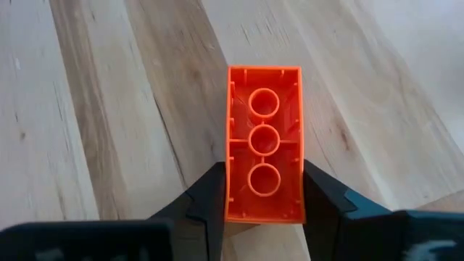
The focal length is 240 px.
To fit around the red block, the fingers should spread 3 cm.
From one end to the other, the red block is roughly 6 cm.
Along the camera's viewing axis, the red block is 10 cm out.
